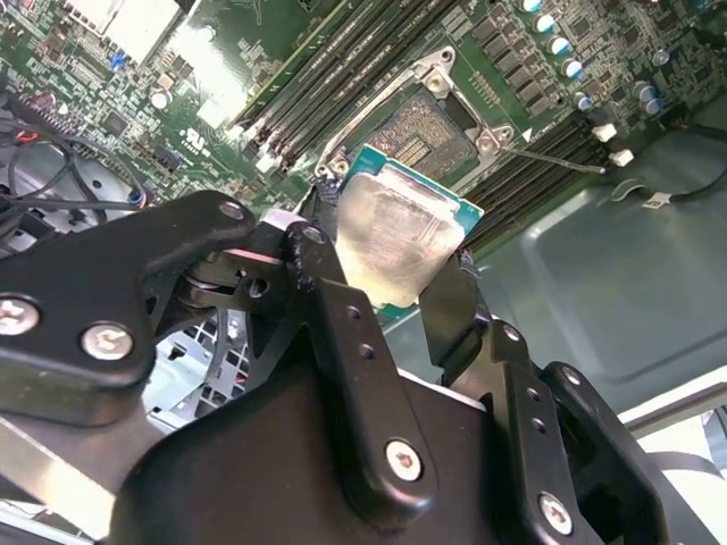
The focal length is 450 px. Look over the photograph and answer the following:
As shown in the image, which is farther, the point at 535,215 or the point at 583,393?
the point at 535,215

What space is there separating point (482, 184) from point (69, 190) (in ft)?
0.84

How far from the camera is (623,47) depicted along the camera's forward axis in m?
0.23

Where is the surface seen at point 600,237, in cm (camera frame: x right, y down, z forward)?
(13.3, -1.8, 25.0)

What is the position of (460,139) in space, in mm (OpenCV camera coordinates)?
(57, -75, 257)

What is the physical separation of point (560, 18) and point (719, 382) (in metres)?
0.18

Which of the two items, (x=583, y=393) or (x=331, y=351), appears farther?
(x=583, y=393)

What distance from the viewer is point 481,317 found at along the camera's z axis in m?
0.12

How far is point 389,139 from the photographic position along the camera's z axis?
0.847 ft

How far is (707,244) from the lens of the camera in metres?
0.20

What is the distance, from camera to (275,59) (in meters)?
0.24

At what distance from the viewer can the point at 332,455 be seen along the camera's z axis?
0.215ft

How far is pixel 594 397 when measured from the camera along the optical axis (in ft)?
0.35

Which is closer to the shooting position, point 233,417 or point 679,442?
point 233,417

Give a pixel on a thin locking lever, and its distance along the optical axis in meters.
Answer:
(553, 159), 0.264 meters

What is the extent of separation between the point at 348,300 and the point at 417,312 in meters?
0.24

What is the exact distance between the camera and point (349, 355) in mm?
76

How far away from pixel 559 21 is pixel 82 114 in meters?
0.26
